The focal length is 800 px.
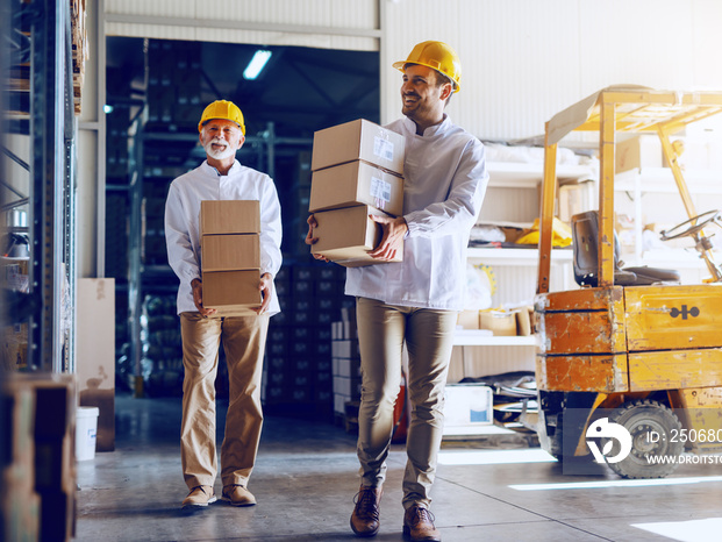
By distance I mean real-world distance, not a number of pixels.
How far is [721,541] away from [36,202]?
2.90m

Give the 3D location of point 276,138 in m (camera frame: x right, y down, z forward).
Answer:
(-1.22, -1.90, 11.55)

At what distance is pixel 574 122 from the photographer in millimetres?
5037

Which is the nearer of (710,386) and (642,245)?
(710,386)

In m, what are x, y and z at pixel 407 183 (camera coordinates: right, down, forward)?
(0.21, -0.39, 3.52)

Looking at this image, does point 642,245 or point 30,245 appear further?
point 642,245

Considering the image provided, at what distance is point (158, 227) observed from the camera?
1189cm

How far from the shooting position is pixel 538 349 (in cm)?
515

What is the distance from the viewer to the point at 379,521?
11.5 ft

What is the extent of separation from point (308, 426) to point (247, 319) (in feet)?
14.3

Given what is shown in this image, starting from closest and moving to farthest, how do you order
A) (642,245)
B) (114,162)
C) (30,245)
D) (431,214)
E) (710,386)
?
(30,245) < (431,214) < (710,386) < (642,245) < (114,162)

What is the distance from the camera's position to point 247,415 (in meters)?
4.00

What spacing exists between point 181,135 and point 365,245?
899 centimetres

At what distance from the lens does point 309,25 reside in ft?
24.0

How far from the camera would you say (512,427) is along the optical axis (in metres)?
6.71

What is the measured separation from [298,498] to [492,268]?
3.84m

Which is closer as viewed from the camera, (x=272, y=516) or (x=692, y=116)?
(x=272, y=516)

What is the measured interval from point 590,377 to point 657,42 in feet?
15.6

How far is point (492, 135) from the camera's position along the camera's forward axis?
24.9ft

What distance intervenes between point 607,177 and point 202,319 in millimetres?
2494

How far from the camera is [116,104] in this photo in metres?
14.2

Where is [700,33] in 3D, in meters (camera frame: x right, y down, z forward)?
(3.47, -2.43, 8.08)

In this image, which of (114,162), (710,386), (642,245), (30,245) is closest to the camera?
(30,245)
